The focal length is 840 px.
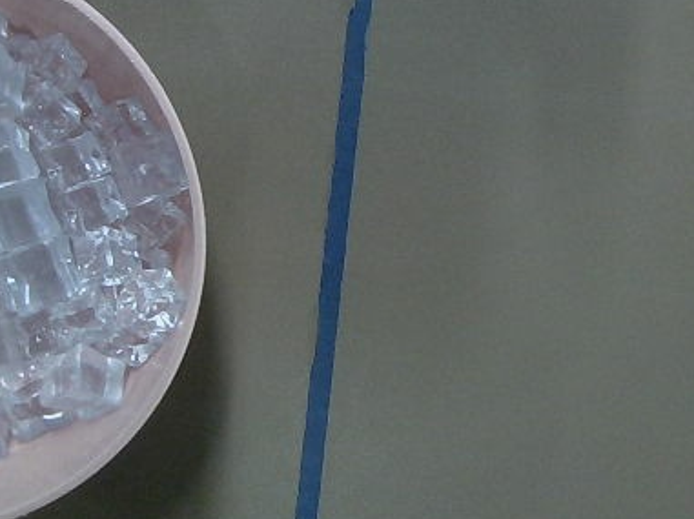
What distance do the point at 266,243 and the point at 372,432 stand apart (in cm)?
9.9

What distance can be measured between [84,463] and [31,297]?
0.070 metres

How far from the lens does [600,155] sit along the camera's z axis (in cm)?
37.7

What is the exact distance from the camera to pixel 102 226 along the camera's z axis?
33.1 cm

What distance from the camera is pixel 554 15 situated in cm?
37.3

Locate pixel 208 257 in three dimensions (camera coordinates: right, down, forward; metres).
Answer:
(-0.063, -0.001, 0.385)

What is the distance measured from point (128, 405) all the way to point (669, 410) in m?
0.239

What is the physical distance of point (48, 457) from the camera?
0.324m

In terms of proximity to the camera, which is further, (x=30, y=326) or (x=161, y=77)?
(x=161, y=77)

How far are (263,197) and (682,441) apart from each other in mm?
222

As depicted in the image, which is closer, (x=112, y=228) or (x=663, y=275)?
(x=112, y=228)

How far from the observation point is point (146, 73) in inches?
11.02

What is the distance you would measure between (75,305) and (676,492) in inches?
10.95

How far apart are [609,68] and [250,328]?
20.1cm

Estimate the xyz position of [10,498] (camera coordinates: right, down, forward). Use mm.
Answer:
(-118, 84, 303)

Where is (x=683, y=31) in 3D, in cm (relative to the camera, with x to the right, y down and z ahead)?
(15.2, -10.3, 37.2)

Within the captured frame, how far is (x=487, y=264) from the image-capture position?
383mm

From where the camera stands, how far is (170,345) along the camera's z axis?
1.002 feet

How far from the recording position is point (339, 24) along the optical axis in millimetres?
375

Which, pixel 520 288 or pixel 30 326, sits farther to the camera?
pixel 520 288

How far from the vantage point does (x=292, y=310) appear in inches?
15.19
